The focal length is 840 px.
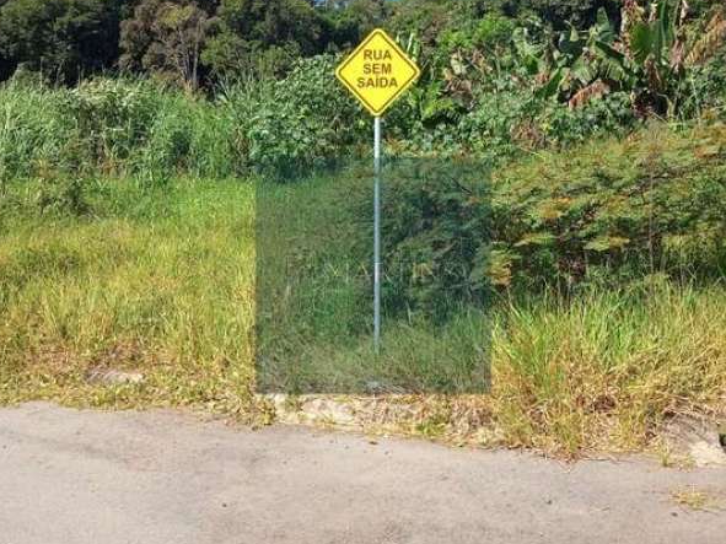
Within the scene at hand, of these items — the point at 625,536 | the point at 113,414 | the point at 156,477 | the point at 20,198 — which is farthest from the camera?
the point at 20,198

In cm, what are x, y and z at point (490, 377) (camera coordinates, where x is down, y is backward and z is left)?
(57, -454, -69)

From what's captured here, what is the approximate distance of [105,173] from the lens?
37.4ft

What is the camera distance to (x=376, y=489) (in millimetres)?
3743

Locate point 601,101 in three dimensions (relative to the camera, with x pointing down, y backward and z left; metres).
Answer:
(-2.15, -10.59, -3.01)

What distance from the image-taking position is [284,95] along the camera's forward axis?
428 inches

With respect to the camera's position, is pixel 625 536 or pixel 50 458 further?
pixel 50 458

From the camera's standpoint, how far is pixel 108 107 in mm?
11956

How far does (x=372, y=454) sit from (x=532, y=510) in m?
0.90

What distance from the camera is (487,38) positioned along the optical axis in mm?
17276

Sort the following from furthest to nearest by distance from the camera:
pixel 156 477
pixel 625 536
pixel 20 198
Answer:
pixel 20 198
pixel 156 477
pixel 625 536

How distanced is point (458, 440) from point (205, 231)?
15.7ft

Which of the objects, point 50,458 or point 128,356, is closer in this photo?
point 50,458

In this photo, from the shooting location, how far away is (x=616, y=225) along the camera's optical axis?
5330mm

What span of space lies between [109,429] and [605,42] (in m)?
9.77

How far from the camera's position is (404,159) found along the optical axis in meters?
5.71

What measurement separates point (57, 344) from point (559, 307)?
3.30 m

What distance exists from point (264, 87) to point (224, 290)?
22.1 ft

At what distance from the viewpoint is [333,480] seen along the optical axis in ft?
12.6

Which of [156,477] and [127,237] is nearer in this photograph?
[156,477]

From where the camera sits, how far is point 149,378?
5.16 metres

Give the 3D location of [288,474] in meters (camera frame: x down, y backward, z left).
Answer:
(0.95, -3.93, 0.35)

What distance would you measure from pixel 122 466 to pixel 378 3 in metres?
56.8
